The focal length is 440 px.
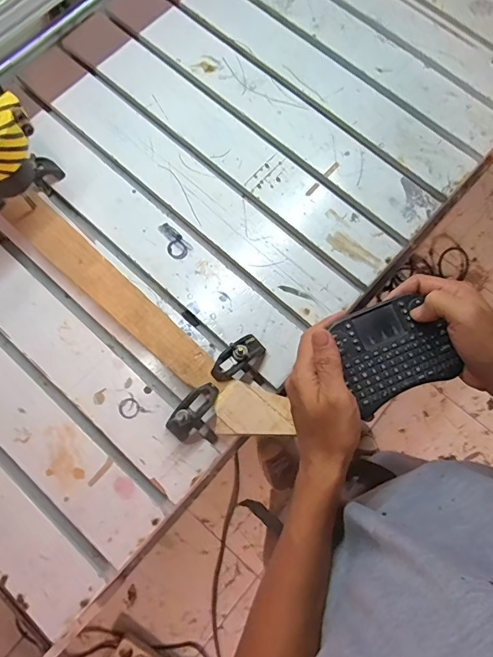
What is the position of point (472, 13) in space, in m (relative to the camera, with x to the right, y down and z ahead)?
(0.407, -0.569, 0.789)

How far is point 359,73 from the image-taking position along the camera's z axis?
0.761 metres

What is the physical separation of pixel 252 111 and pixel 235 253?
0.849 feet

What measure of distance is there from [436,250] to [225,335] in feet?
3.836

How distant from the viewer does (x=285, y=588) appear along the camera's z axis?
1.184ft

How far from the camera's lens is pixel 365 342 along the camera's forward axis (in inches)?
16.80

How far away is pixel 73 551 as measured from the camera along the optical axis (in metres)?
0.560

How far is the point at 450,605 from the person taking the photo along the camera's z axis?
23.0 centimetres

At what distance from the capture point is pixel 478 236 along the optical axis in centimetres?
153.7

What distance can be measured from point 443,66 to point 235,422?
0.706 meters

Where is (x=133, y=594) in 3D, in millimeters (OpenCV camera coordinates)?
(-321, 757, 1246)

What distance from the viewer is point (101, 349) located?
0.628m

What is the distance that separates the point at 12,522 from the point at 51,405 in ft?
0.503

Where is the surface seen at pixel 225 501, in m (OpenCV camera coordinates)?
(-0.064, 0.518, 1.314)

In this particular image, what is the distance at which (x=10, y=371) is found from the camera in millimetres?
619

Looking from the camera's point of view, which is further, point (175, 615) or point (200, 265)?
point (175, 615)

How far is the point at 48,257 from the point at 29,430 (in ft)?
0.802

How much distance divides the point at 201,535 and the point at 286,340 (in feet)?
2.980

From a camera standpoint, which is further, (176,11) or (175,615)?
(175,615)

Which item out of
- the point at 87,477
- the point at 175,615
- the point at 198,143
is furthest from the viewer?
the point at 175,615

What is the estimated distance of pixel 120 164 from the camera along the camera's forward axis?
70.7 centimetres

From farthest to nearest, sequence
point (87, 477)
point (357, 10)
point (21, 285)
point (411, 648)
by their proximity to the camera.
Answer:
point (357, 10) → point (21, 285) → point (87, 477) → point (411, 648)

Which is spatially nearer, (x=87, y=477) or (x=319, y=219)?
(x=87, y=477)
